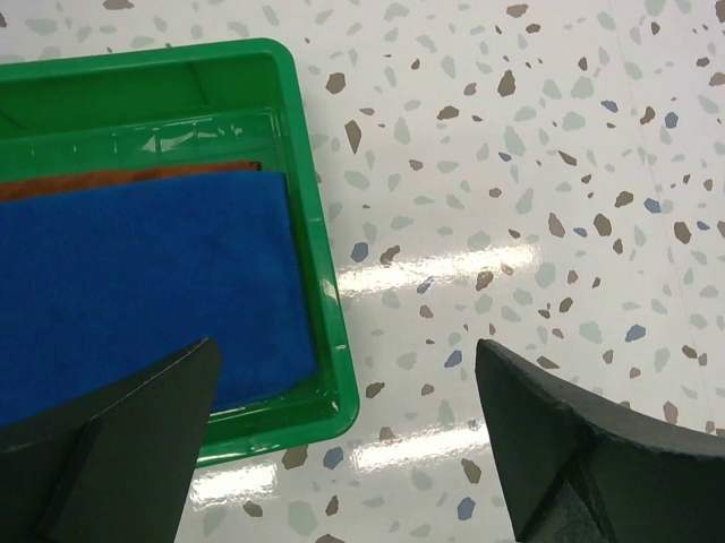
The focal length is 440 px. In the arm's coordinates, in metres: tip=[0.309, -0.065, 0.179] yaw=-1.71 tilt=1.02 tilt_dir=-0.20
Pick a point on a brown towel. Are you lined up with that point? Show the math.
Brown towel: pixel (104, 178)
Going straight down, the gripper lands at: (335, 349)
Offset right in the image ≈ -0.153 m
Offset up in the image ≈ 0.112 m
Image right, in the arm's axes = (cos(yaw), sin(yaw)) = (cos(-1.71), sin(-1.71)) = (-0.139, -0.990)
Image up, in the arm's axes = (-sin(yaw), cos(yaw)) = (0.990, -0.139)
Move = offset right × image right + offset up × image up = -0.153 × (-0.139, -0.990) + 0.112 × (0.990, -0.139) = (0.132, 0.136) m
Target = tip + move = (0.309, -0.065) + (0.132, 0.136) = (0.441, 0.071) m
Length of the move = √(0.132² + 0.136²) = 0.190 m
Lined up (within 0.02 m)? 0.190 ≥ 0.02, so no
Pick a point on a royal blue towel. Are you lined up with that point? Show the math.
Royal blue towel: pixel (125, 274)
Going straight down, the gripper lands at: (335, 349)
Offset right in the image ≈ -0.129 m
Offset up in the image ≈ 0.046 m
Image right, in the arm's axes = (cos(yaw), sin(yaw)) = (cos(-1.71), sin(-1.71)) = (-0.139, -0.990)
Image up, in the arm's axes = (-sin(yaw), cos(yaw)) = (0.990, -0.139)
Move = offset right × image right + offset up × image up = -0.129 × (-0.139, -0.990) + 0.046 × (0.990, -0.139) = (0.063, 0.121) m
Target = tip + move = (0.309, -0.065) + (0.063, 0.121) = (0.372, 0.056) m
Length of the move = √(0.063² + 0.121²) = 0.136 m
Lined up (within 0.02 m)? 0.136 ≥ 0.02, so no
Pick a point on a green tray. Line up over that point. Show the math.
Green tray: pixel (215, 102)
Going straight down, the gripper lands at: (335, 349)
Offset right in the image ≈ -0.086 m
Offset up in the image ≈ 0.172 m
Image right, in the arm's axes = (cos(yaw), sin(yaw)) = (cos(-1.71), sin(-1.71)) = (-0.139, -0.990)
Image up, in the arm's axes = (-sin(yaw), cos(yaw)) = (0.990, -0.139)
Move = offset right × image right + offset up × image up = -0.086 × (-0.139, -0.990) + 0.172 × (0.990, -0.139) = (0.182, 0.061) m
Target = tip + move = (0.309, -0.065) + (0.182, 0.061) = (0.491, -0.004) m
Length of the move = √(0.182² + 0.061²) = 0.192 m
Lined up already (within 0.02 m)? 0.192 ≥ 0.02, so no
